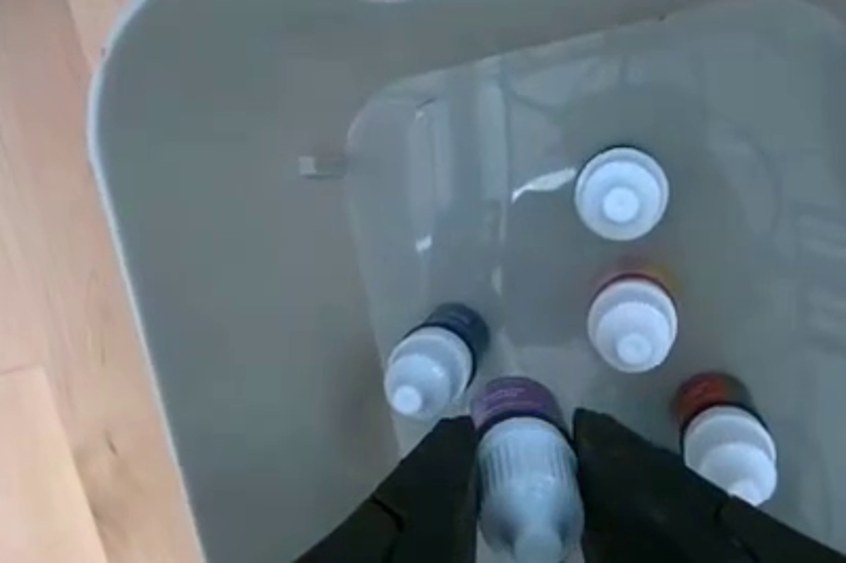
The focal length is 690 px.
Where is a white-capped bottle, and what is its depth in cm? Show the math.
Position in the image: (621, 182)
Edge pixels: (574, 193), (667, 193)
Apparent size = 667 - 574 = 93 px
True size ≈ 1.7 cm
Depth = focal length · true size / apparent size = 690 · 1.7 / 93 = 12.6 cm
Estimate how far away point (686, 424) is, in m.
0.15
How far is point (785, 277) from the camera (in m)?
0.16
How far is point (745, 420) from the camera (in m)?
0.13
